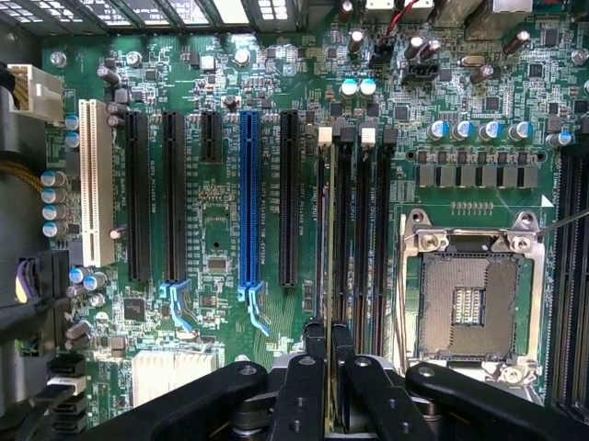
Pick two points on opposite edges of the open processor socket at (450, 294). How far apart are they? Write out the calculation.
Physical size ~ 7.7 cm
Edge pixels: (395, 291), (541, 300)
Apparent size = sqrt((541 - 395)**2 + (300 - 291)**2) = 146 px
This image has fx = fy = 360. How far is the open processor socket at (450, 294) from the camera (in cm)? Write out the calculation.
Depth = focal length * physical size / apparent size = 360 * 7.7 / 146 = 19.0 cm
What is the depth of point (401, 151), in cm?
18.9
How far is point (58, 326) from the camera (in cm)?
19.5
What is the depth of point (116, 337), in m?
0.203
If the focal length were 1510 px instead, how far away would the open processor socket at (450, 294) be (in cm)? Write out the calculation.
Depth = focal length * physical size / apparent size = 1510 * 7.7 / 146 = 79.6 cm
